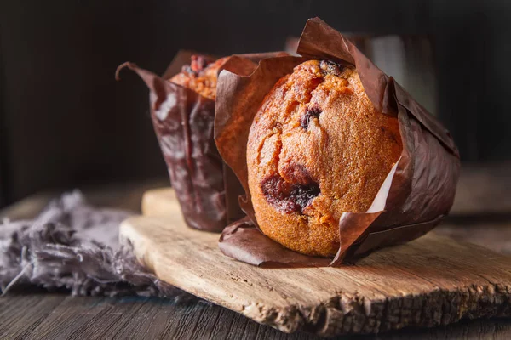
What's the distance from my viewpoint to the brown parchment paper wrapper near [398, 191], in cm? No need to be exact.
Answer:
34 cm.
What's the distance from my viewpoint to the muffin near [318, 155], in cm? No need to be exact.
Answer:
35 cm.
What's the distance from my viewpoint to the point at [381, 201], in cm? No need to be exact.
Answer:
34 cm.
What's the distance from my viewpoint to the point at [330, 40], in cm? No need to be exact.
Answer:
36 cm.
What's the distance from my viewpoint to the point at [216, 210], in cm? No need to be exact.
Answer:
43 cm.
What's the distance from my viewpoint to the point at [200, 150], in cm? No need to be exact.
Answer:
43 cm.
